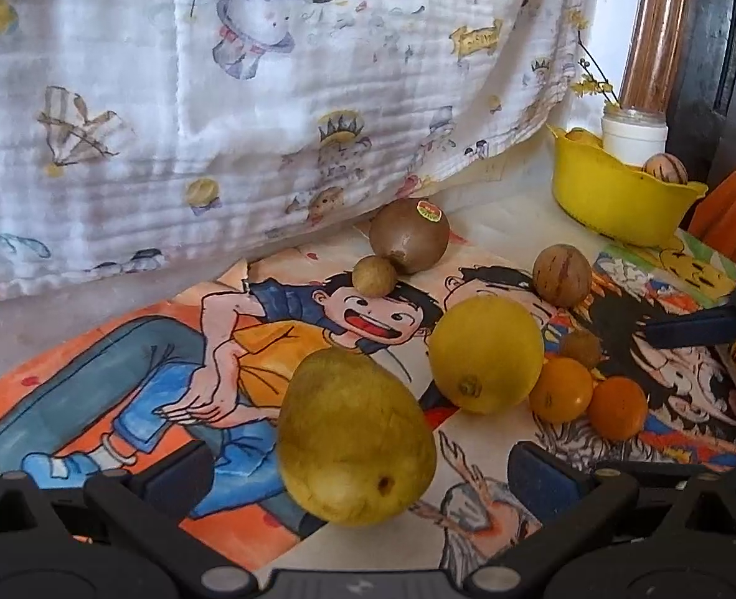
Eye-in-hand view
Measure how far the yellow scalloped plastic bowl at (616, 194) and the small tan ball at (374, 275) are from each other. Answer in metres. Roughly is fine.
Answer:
About 0.32 m
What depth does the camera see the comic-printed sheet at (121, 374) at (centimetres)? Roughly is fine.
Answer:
About 18 cm
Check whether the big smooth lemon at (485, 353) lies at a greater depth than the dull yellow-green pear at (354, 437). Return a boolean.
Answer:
True
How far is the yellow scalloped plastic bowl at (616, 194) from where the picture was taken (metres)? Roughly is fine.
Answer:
About 0.44 m
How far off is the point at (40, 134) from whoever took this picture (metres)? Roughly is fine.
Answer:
About 0.12 m
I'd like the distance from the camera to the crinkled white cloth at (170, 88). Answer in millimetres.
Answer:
About 148 mm
